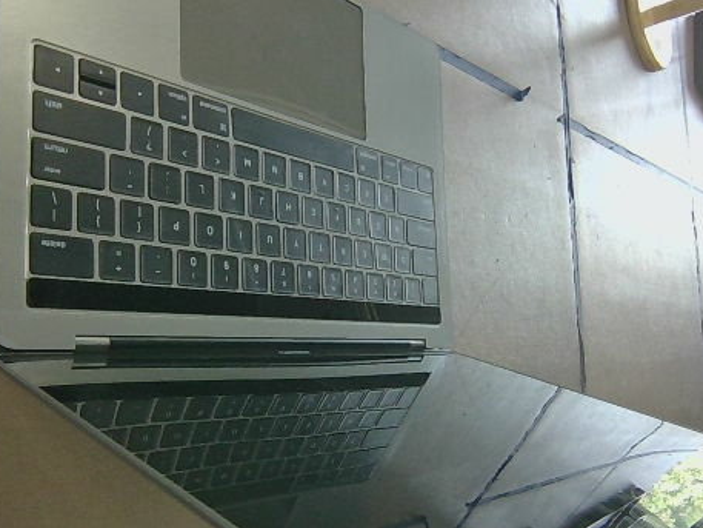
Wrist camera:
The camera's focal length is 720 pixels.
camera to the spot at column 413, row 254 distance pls 0.456 meters
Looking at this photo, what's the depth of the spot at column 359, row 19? 0.442 meters
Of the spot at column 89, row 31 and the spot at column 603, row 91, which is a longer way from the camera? the spot at column 603, row 91
